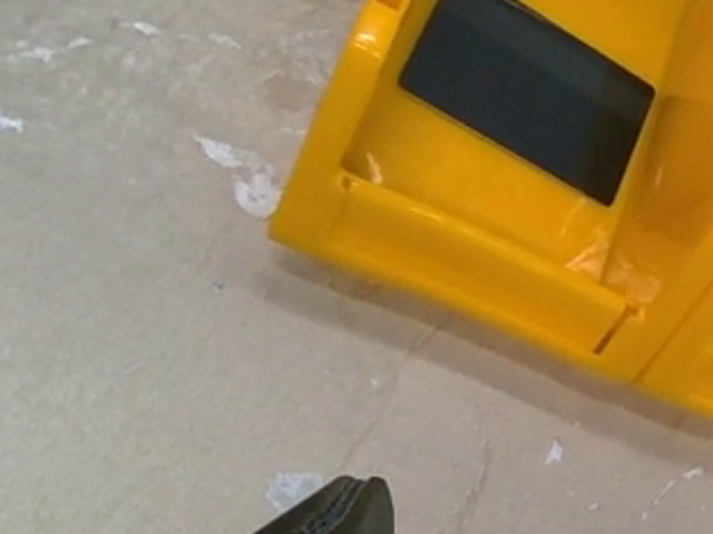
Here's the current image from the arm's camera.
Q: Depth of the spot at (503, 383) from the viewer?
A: 32 centimetres.
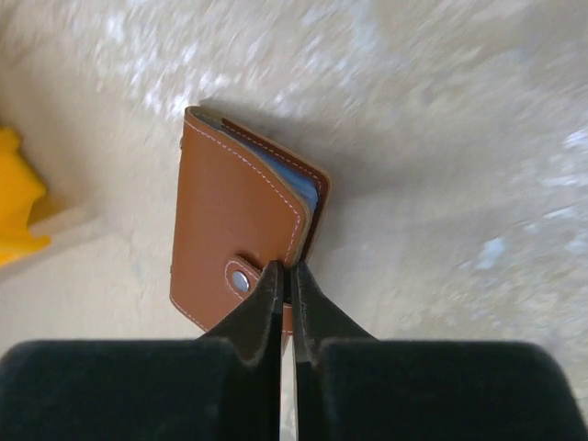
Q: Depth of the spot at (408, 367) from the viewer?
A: 3 centimetres.
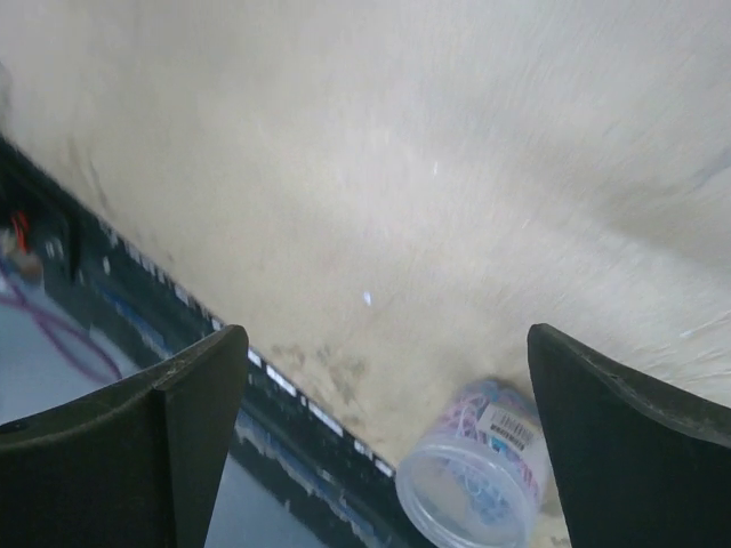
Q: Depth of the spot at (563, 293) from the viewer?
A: 20 centimetres.
